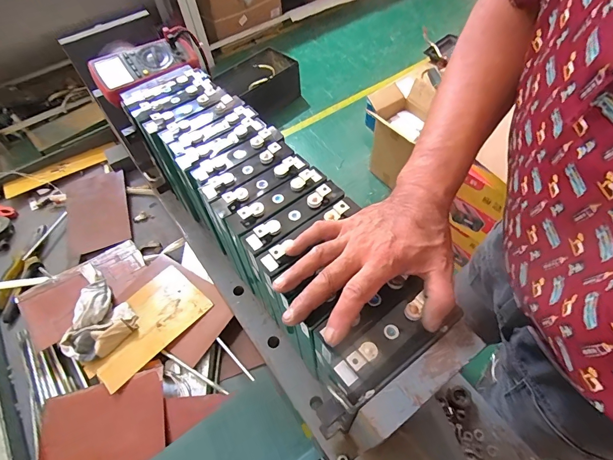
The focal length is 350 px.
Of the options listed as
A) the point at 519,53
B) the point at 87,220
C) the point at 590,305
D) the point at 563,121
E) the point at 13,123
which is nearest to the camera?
the point at 590,305

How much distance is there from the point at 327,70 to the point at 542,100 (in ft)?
7.746

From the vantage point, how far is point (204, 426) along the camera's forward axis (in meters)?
0.500

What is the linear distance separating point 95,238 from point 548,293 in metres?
0.802

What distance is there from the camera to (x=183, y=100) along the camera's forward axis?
55.6 centimetres

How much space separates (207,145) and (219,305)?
29.2cm

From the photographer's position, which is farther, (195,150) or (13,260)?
(13,260)

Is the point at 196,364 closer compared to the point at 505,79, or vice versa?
the point at 505,79

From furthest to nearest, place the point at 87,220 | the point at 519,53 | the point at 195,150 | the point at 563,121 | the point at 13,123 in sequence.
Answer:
1. the point at 13,123
2. the point at 87,220
3. the point at 195,150
4. the point at 519,53
5. the point at 563,121

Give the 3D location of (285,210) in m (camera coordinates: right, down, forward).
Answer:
(-0.025, -0.023, 0.420)

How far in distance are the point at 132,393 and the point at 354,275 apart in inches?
17.24

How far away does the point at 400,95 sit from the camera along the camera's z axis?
1610 millimetres

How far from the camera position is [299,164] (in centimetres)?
45.8

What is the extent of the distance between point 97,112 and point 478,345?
7.050ft

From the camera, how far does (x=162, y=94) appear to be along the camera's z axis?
555 millimetres

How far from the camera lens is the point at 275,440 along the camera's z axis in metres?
0.493

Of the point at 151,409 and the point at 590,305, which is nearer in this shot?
the point at 590,305

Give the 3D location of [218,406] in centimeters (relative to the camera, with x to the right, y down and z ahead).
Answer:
(-13.0, 25.9, 51.9)

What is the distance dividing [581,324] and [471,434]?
0.317 m

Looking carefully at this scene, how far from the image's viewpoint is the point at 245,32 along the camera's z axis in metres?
2.567

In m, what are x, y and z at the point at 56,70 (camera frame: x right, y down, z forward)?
(-1.543, -0.986, 2.184)

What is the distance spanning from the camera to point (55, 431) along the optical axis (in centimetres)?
54.3

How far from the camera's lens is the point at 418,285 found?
349 mm
